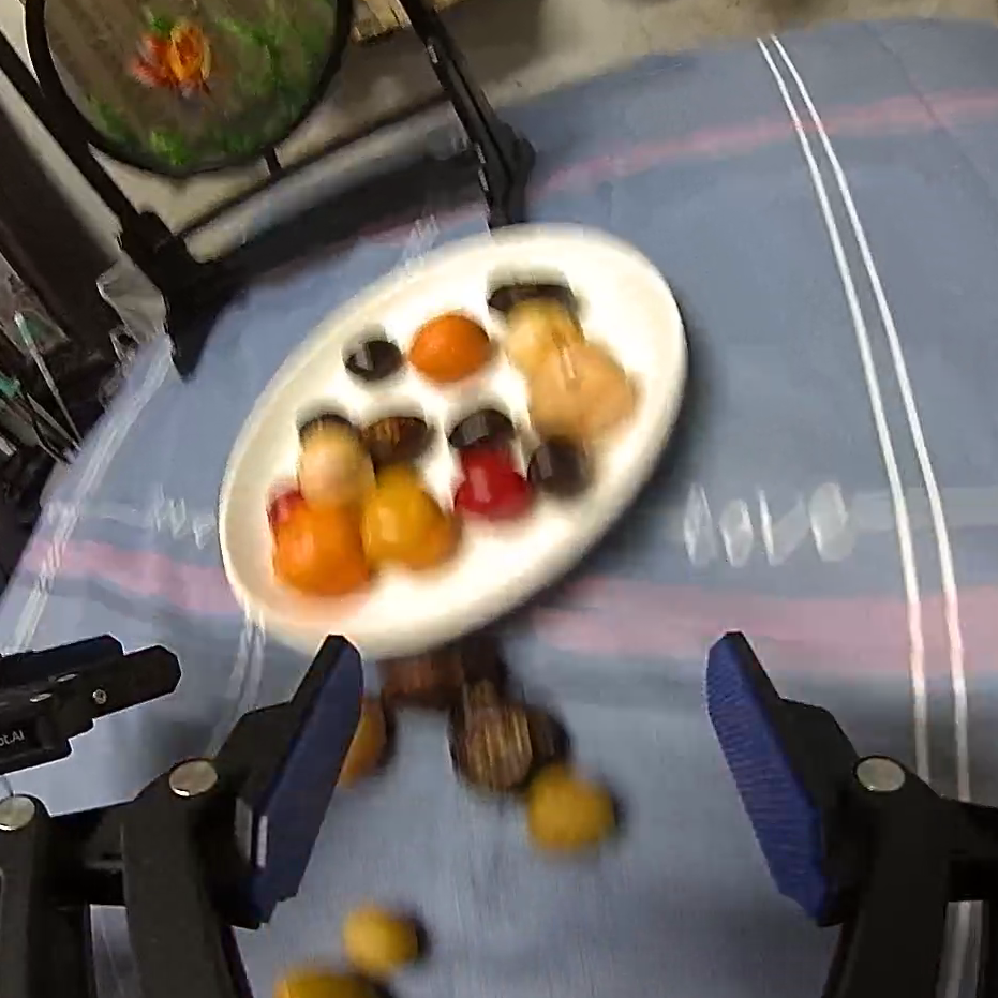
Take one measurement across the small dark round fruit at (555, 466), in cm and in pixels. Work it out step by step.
Real span ~ 2.6 cm
Opposite edges: (529, 458), (591, 477)
Span in the image = sqrt((591 - 529)**2 + (477 - 458)**2) = 65 px
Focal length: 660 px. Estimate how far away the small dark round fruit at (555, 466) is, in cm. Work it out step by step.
Depth = focal length * real span / span in the image = 660 * 2.6 / 65 = 26.4 cm
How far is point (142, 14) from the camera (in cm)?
34.1
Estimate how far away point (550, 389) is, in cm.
27.9
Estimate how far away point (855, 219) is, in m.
0.296
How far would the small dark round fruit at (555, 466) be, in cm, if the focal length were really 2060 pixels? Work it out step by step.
Depth = focal length * real span / span in the image = 2060 * 2.6 / 65 = 82.4 cm
